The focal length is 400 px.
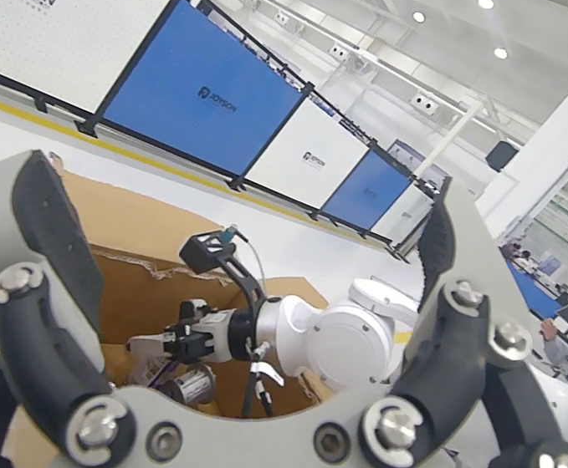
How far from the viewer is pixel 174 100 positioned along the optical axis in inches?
104.33

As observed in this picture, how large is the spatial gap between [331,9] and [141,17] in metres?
9.694

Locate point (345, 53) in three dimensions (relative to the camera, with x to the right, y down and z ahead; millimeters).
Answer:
(1630, -4603, 9784)

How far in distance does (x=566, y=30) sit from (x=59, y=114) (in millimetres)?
9008

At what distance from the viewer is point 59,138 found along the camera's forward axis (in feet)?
6.973

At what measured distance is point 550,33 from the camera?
7.562 m

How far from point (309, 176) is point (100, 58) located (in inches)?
97.68

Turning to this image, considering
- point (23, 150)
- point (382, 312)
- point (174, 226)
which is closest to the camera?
point (382, 312)

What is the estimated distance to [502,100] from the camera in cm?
875.1

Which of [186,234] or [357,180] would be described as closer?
[186,234]

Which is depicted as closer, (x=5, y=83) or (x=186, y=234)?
(x=186, y=234)

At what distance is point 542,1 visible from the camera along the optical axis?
714.5 cm

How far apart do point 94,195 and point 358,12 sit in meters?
11.347

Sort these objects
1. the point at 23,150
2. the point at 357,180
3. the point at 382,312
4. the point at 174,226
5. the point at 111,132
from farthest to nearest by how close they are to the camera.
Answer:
1. the point at 357,180
2. the point at 111,132
3. the point at 23,150
4. the point at 174,226
5. the point at 382,312

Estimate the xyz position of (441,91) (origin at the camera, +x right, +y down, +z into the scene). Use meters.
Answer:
(3.737, -3.347, 9.311)

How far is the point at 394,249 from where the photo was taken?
6.631 metres

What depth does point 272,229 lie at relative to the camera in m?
3.518

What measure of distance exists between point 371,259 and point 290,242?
1.959m

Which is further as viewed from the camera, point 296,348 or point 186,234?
point 186,234

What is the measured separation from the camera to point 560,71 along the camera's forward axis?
8207mm

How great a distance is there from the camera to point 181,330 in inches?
18.07

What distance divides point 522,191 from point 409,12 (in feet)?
18.005

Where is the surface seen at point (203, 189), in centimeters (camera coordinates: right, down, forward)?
(-62.0, -34.4, 309.1)
